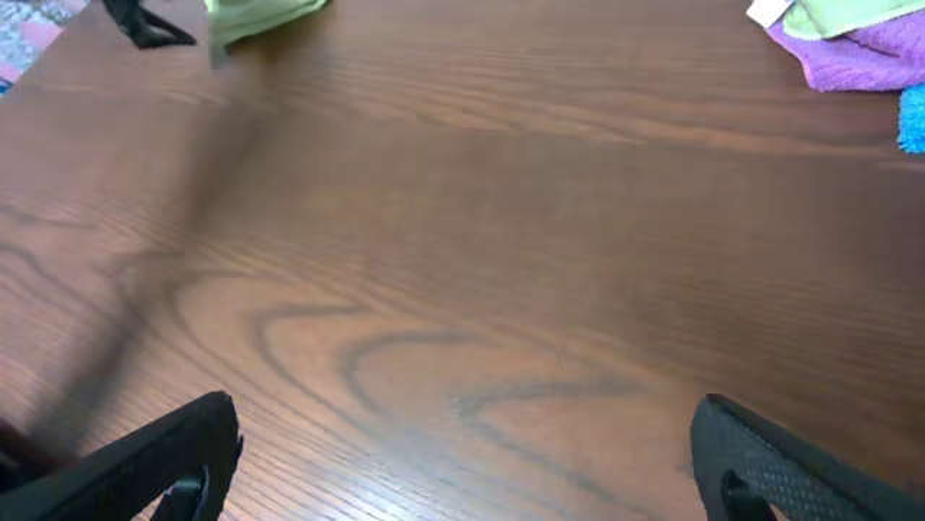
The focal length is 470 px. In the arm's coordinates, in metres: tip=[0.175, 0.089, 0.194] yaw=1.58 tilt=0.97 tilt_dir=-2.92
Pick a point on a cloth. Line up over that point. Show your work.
Cloth: at (911, 139)
Going straight down, the gripper lands at: (566, 486)
Gap right in the picture ≈ 0.232 m
Gap up in the picture ≈ 0.189 m
Picture right, in the arm's axes = (cos(yaw), sin(yaw)) = (cos(1.58), sin(1.58)) = (-0.009, 1.000)
Picture up, in the arm's axes = (-sin(yaw), cos(yaw)) = (-1.000, -0.009)
Move = gap right × picture right + gap up × picture up = 0.232 × (-0.009, 1.000) + 0.189 × (-1.000, -0.009) = (-0.191, 0.230) m
Target = tip + move = (0.175, 0.089) + (-0.191, 0.230) = (-0.016, 0.319) m
Distance to move = √((-0.191)² + 0.230²) = 0.299 m
Lined up before the move (within 0.02 m)? 0.299 ≥ 0.02, so no
